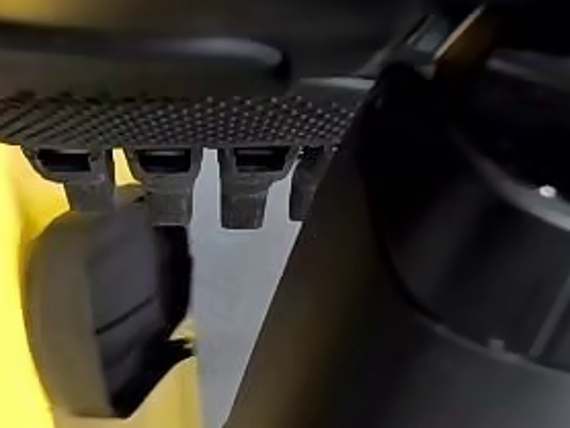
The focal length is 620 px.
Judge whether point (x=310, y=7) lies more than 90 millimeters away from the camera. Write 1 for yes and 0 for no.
0
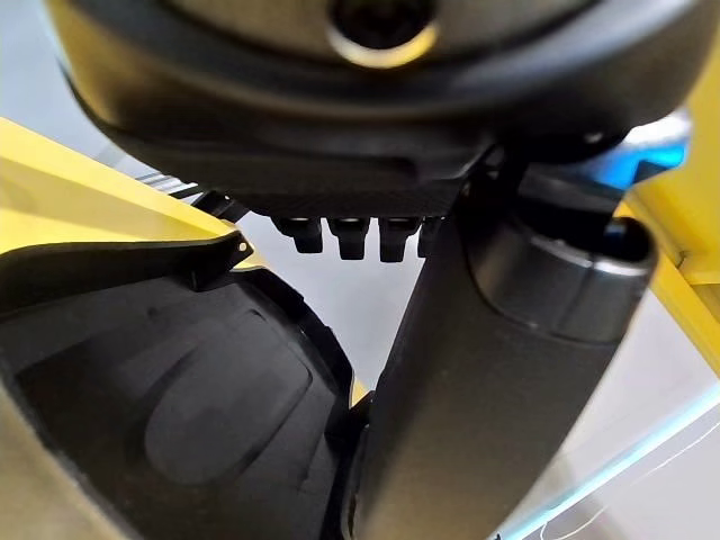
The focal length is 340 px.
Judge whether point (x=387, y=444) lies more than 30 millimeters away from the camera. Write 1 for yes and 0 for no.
1
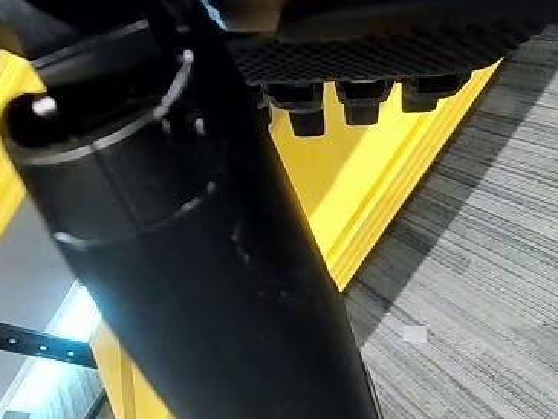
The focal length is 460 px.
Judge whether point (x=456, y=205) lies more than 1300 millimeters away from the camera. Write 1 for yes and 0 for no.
0
